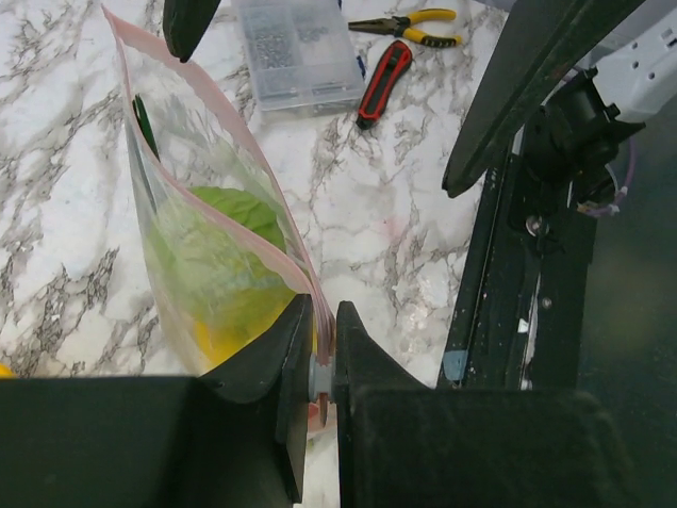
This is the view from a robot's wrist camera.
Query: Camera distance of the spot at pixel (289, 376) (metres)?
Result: The depth is 0.087 m.
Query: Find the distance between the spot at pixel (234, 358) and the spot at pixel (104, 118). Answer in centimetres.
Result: Roughly 52.6 cm in a straight line.
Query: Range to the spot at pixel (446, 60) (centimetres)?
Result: The depth is 60.1 cm.
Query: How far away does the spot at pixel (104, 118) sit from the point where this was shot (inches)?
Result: It's 20.0 in away.
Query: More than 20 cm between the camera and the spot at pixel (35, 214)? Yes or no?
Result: Yes
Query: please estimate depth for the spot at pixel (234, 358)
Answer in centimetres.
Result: The depth is 9.1 cm.
